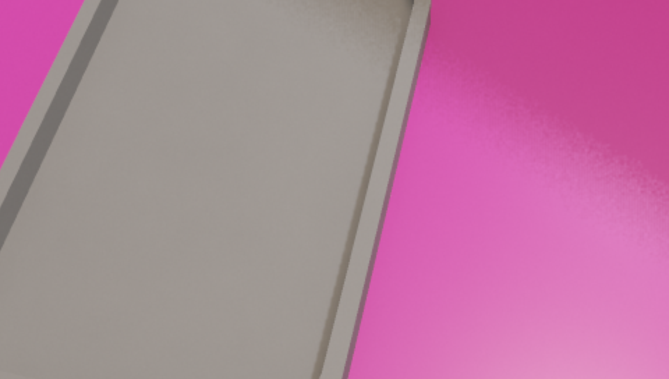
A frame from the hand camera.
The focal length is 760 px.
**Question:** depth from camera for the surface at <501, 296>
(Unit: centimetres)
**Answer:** approximately 27.0cm

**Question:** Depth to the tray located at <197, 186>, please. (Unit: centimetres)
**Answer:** approximately 29.8cm

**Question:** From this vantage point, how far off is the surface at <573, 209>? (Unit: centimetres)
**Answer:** approximately 28.0cm

